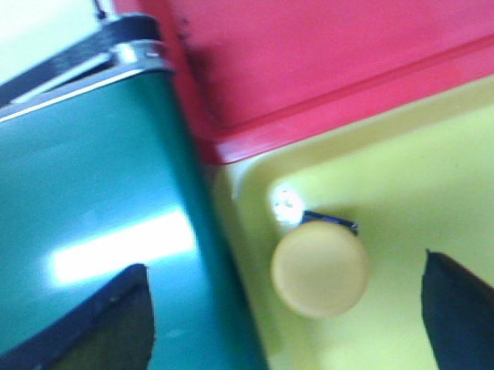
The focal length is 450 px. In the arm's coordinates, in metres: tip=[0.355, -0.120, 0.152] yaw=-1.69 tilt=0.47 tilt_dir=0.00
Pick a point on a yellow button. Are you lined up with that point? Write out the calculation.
Yellow button: pixel (319, 270)
Where the gripper would land: (302, 269)
Offset right in the image ~ 0.006 m
Offset up in the image ~ 0.000 m
Image right, in the arm's axes = (cos(yaw), sin(yaw)) = (cos(-1.69), sin(-1.69)) = (-0.119, -0.993)
Image up, in the arm's axes = (-sin(yaw), cos(yaw)) = (0.993, -0.119)
Move = offset right * image right + offset up * image up = 0.006 * (-0.119, -0.993) + 0.000 * (0.993, -0.119) = (-0.001, -0.006) m
Target = tip + move = (0.355, -0.120) + (-0.001, -0.006) = (0.354, -0.126) m
Length of the move = sqrt((-0.001)**2 + (-0.006)**2) = 0.006 m
Lined up (within 0.02 m)? 0.006 < 0.02, so yes
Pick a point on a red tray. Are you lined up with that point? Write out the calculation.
Red tray: pixel (358, 36)
Where the gripper would land: (302, 269)
Offset right in the image ~ 0.032 m
Offset up in the image ~ 0.120 m
Image right, in the arm's axes = (cos(yaw), sin(yaw)) = (cos(-1.69), sin(-1.69)) = (-0.119, -0.993)
Image up, in the arm's axes = (-sin(yaw), cos(yaw)) = (0.993, -0.119)
Move = offset right * image right + offset up * image up = 0.032 * (-0.119, -0.993) + 0.120 * (0.993, -0.119) = (0.115, -0.046) m
Target = tip + move = (0.355, -0.120) + (0.115, -0.046) = (0.470, -0.166) m
Length of the move = sqrt(0.115**2 + (-0.046)**2) = 0.124 m
Lined up (within 0.02 m)? 0.124 >= 0.02, so no
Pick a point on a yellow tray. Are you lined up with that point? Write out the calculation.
Yellow tray: pixel (468, 172)
Where the gripper would land: (302, 269)
Offset right in the image ~ 0.089 m
Offset up in the image ~ 0.043 m
Image right, in the arm's axes = (cos(yaw), sin(yaw)) = (cos(-1.69), sin(-1.69)) = (-0.119, -0.993)
Image up, in the arm's axes = (-sin(yaw), cos(yaw)) = (0.993, -0.119)
Move = offset right * image right + offset up * image up = 0.089 * (-0.119, -0.993) + 0.043 * (0.993, -0.119) = (0.032, -0.093) m
Target = tip + move = (0.355, -0.120) + (0.032, -0.093) = (0.387, -0.213) m
Length of the move = sqrt(0.032**2 + (-0.093)**2) = 0.098 m
Lined up (within 0.02 m)? 0.098 >= 0.02, so no
